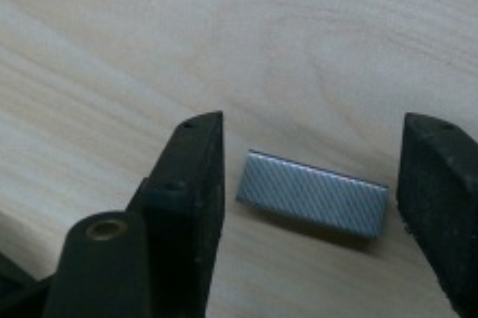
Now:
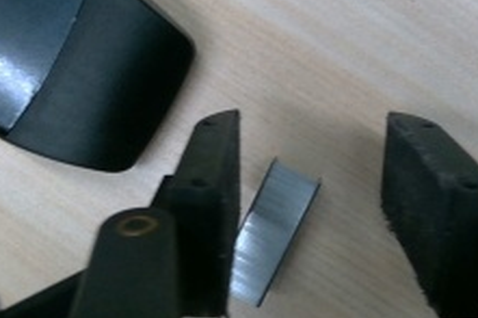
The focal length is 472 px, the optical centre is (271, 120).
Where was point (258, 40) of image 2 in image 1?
hidden
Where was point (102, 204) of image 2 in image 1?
out of view
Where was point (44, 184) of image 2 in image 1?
out of view
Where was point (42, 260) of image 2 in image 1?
out of view
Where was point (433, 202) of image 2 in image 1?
on the gripper
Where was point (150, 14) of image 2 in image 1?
out of view
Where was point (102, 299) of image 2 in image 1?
on the gripper
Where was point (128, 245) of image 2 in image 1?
on the gripper
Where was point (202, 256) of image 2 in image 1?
on the gripper
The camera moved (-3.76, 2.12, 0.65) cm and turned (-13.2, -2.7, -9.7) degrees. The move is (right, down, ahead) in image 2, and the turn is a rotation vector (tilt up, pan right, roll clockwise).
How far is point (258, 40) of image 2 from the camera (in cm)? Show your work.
Match in image 1: hidden, so can't triangulate
Depth by eye ≈ 12.0 cm
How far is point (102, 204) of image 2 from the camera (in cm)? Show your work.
Match in image 1: out of view, so can't triangulate
Depth by eye ≈ 12.7 cm
